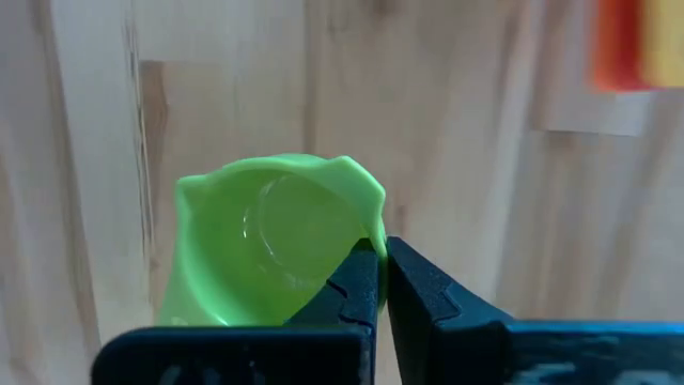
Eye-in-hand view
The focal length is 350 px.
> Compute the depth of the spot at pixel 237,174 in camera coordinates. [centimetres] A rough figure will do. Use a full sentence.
The estimated depth of the spot at pixel 237,174 from the camera is 11 cm.
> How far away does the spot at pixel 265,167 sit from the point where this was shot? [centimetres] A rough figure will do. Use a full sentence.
Relative to the camera, the spot at pixel 265,167 sits at a depth of 11 cm.
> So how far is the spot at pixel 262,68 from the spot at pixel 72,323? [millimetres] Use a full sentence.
The straight-line distance between the spot at pixel 262,68 and the spot at pixel 72,323 is 200 mm.
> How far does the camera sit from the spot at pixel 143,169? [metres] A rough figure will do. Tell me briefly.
The spot at pixel 143,169 sits 0.18 m from the camera.
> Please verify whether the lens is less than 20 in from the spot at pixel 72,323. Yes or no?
yes
